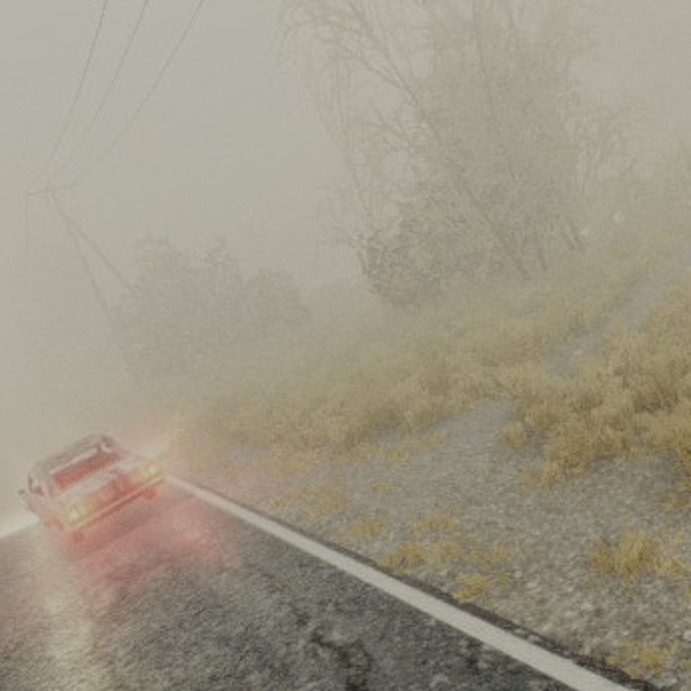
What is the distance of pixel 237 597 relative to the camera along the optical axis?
20.6 feet

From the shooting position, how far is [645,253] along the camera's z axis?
14479mm

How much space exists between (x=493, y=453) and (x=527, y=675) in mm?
4063

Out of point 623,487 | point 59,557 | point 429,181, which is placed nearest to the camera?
point 623,487

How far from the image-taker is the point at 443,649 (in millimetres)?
4284

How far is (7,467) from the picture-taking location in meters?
27.0

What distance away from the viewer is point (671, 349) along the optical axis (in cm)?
727

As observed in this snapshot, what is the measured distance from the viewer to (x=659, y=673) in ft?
11.3

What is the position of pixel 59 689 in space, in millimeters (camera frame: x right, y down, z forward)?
(-2745, 3318, 5833)

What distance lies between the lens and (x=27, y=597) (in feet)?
29.3

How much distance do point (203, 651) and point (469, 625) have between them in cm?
251

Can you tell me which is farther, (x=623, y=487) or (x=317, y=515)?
(x=317, y=515)

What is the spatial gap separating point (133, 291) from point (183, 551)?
92.8 ft

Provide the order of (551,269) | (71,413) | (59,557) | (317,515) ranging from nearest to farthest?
(317,515) → (59,557) → (551,269) → (71,413)

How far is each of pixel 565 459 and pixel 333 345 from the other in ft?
46.5

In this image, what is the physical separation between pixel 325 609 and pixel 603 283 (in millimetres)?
10043

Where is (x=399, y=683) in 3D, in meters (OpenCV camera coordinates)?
(0.36, 2.29, 4.09)

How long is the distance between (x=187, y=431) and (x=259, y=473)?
24.7ft

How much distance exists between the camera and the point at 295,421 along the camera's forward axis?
1252 centimetres

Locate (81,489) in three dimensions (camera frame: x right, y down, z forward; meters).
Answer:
(-4.30, 2.39, 10.25)

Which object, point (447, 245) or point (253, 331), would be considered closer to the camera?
point (447, 245)

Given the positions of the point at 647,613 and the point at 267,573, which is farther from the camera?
the point at 267,573
